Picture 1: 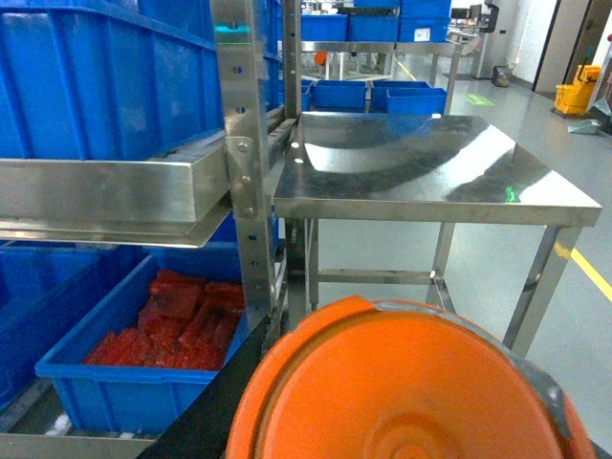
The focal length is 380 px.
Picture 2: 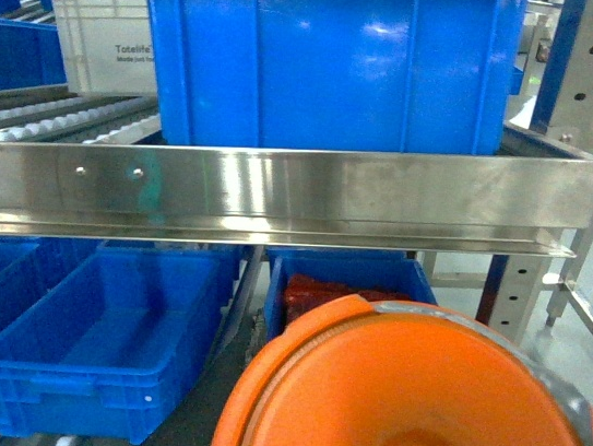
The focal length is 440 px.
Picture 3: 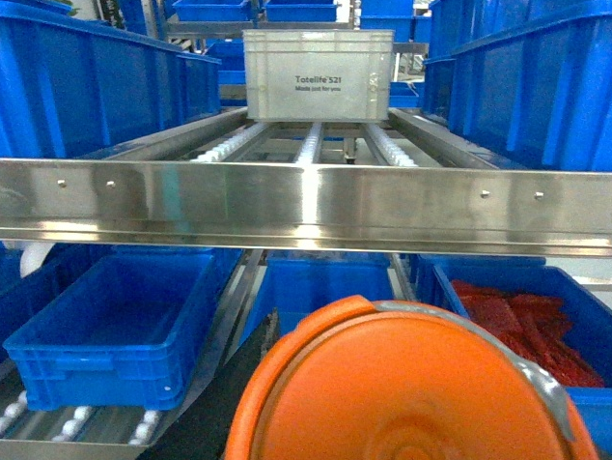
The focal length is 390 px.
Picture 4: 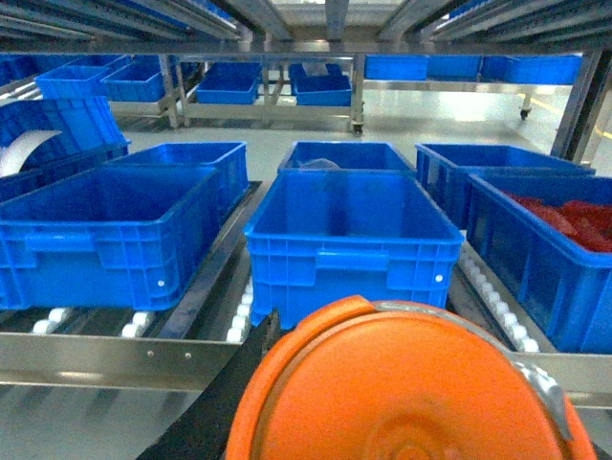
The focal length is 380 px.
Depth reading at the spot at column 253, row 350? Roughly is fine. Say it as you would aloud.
Nine centimetres
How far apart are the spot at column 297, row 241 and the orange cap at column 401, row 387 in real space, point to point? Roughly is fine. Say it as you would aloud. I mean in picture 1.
Sixty-five centimetres
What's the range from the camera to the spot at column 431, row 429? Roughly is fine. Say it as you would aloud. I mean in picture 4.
Eight centimetres
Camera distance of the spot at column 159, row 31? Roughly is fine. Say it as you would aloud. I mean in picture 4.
One hundred centimetres
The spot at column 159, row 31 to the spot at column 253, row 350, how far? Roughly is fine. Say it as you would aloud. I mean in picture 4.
One hundred fourteen centimetres
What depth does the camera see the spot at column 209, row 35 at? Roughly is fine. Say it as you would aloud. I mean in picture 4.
One hundred fifteen centimetres
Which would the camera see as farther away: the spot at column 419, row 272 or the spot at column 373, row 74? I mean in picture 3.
The spot at column 419, row 272
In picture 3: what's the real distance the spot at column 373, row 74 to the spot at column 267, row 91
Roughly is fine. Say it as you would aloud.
Twenty-eight centimetres
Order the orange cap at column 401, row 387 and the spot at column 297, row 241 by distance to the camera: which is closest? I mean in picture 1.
The orange cap at column 401, row 387
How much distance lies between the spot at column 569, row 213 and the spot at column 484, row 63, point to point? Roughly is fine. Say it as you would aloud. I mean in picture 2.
Seventeen centimetres
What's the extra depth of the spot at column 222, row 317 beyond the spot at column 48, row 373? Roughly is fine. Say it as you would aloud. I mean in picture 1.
Thirty-one centimetres
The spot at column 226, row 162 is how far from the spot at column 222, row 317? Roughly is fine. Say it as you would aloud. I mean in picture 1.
Fifty-five centimetres
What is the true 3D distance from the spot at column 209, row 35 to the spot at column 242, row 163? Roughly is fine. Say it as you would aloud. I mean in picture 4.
Forty centimetres
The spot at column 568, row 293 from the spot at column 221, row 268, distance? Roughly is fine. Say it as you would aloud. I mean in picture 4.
Sixty centimetres
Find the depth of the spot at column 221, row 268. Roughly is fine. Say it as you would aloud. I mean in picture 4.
Seventy-eight centimetres
